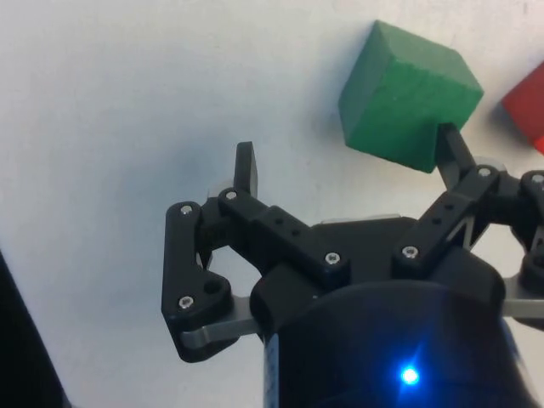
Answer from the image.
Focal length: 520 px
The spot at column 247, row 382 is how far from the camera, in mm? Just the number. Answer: 475
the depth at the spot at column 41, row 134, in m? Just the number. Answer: 0.320
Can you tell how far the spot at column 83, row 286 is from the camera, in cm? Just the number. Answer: 40.3
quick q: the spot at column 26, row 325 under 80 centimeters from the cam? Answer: yes
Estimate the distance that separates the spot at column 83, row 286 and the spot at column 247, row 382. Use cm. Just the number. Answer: 17.3
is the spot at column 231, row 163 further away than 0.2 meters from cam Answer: yes
